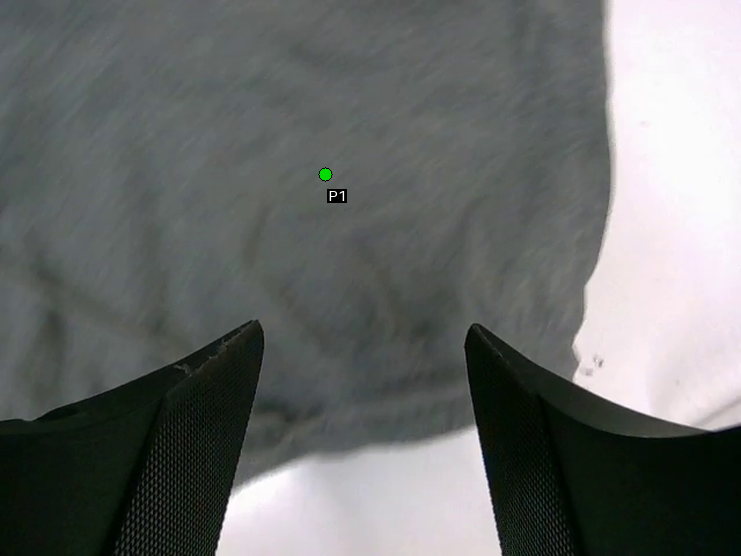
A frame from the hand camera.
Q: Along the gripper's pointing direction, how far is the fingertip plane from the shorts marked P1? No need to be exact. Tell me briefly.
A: Approx. 0.12 m.
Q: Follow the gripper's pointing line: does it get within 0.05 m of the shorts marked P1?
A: Yes.
